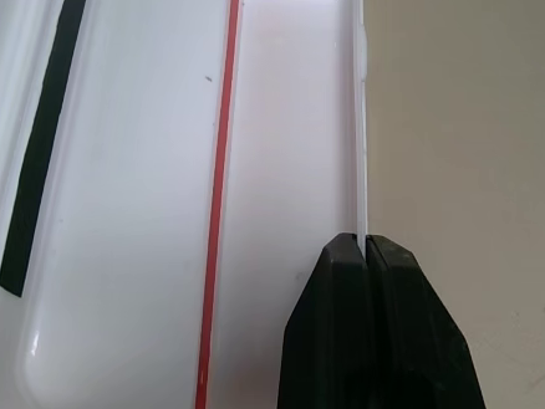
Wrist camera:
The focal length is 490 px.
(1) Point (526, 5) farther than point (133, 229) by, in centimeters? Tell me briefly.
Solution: The gap is 2.3 cm.
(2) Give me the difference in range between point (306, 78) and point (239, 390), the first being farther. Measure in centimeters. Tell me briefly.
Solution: About 3.9 cm.
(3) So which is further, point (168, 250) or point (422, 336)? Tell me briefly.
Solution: It's point (168, 250).
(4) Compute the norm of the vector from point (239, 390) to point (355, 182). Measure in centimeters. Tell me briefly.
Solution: My estimate is 6.0 cm.
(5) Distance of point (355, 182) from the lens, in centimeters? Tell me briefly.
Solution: The camera is 13.0 cm from point (355, 182).
